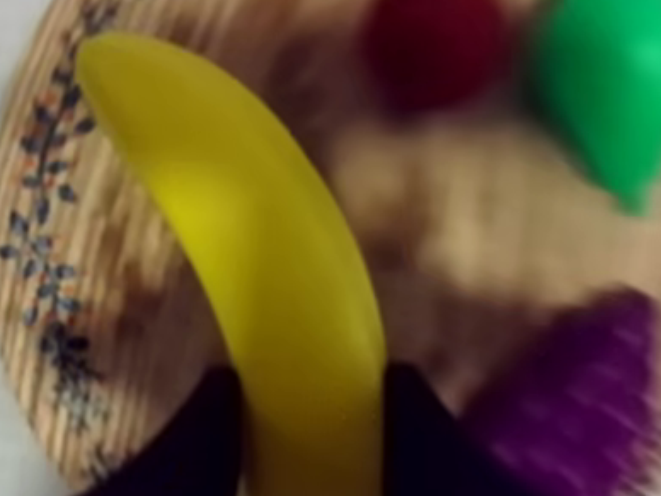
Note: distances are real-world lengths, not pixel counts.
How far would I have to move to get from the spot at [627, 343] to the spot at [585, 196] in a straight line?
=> 5.9 cm
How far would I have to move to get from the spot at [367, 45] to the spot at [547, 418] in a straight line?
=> 12.9 cm
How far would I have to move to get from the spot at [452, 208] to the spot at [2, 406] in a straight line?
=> 17.3 cm
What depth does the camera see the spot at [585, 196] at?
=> 23.4 cm
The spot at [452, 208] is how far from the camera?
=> 22.7 cm
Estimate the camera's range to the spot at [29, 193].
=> 19.7 cm
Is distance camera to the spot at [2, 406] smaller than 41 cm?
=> Yes
